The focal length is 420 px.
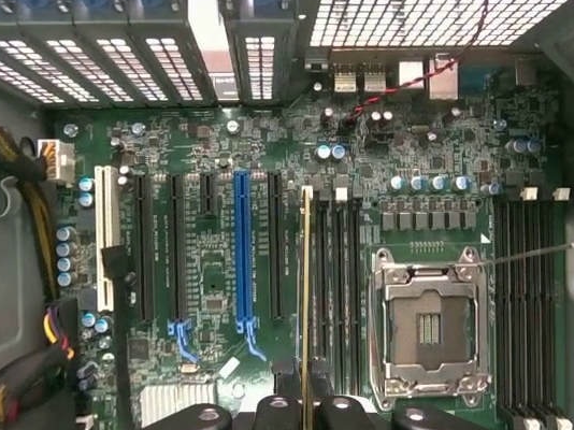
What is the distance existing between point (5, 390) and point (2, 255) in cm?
6.9

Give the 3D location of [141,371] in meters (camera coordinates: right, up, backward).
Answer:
(-0.092, -0.098, -0.261)

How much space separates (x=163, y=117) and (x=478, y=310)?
23.4 centimetres

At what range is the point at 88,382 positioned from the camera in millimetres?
250

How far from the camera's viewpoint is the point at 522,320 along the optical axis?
271mm

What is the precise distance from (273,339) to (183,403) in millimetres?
68

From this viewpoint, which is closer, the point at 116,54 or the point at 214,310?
the point at 116,54

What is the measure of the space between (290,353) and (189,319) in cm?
6.7

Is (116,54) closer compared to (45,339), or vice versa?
(116,54)

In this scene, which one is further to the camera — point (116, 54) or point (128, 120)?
point (128, 120)

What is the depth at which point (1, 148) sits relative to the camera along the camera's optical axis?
0.19 m

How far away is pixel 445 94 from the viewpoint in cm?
24.5

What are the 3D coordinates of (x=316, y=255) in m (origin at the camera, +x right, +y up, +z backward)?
(0.018, -0.025, -0.265)

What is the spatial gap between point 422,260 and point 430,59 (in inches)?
4.76

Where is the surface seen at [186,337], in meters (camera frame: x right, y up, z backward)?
(-0.061, -0.074, -0.254)

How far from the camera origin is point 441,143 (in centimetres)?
27.4

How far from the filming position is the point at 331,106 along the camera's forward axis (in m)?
0.27

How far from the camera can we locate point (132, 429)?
10.09 inches

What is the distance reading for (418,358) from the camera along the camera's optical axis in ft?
0.87

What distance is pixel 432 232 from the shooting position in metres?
0.27

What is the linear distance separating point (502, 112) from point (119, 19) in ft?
0.77
